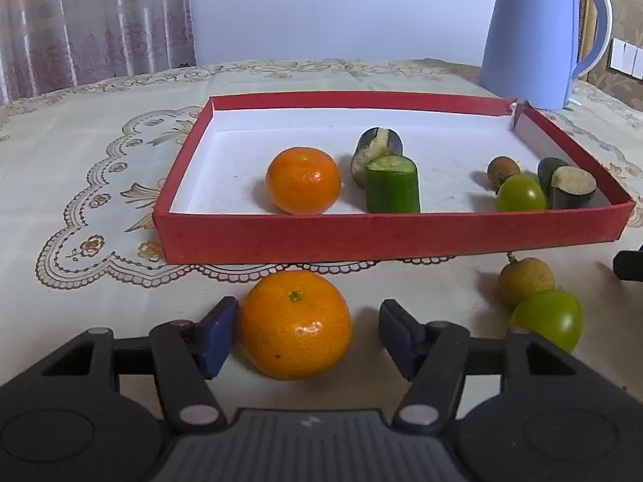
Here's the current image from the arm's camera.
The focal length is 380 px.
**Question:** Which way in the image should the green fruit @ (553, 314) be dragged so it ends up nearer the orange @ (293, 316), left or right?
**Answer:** Left.

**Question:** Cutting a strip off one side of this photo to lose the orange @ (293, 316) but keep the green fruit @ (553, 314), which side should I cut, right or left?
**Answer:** Left.

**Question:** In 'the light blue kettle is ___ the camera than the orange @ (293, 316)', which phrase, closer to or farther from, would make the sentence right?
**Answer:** Farther from.

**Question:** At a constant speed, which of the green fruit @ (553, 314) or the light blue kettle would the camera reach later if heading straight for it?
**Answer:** The light blue kettle.

